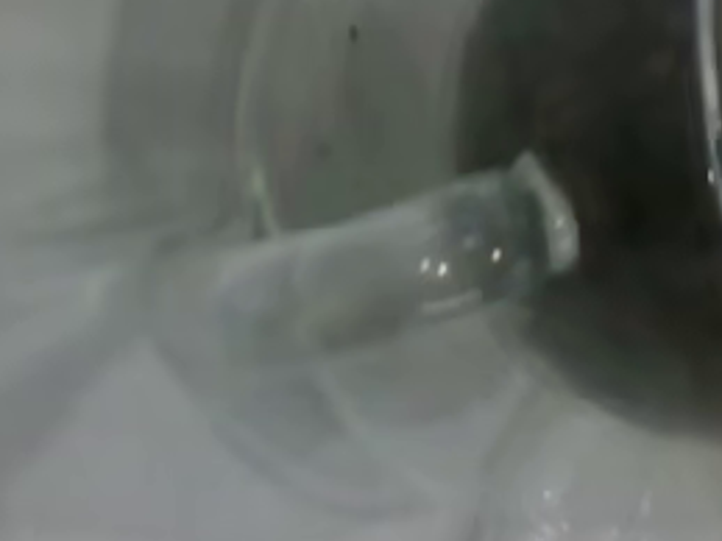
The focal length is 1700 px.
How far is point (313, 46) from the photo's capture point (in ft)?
0.79

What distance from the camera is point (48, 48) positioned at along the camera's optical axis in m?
0.21

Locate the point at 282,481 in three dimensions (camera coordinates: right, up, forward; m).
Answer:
(-0.010, -0.028, 0.230)

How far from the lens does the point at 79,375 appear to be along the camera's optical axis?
0.682 feet

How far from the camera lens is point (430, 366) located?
0.827 ft

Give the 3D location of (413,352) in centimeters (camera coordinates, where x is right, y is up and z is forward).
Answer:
(0.8, -1.2, 24.9)

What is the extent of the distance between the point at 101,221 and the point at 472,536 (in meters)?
0.08

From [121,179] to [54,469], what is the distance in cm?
3.7

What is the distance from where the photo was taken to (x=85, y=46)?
213 mm

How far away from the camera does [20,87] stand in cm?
20.5

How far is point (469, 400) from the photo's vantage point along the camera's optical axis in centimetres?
25.8

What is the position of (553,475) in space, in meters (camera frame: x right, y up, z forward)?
(0.031, -0.033, 0.272)

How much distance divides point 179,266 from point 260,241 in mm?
13

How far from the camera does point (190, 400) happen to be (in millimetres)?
220

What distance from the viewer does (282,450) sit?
0.23m
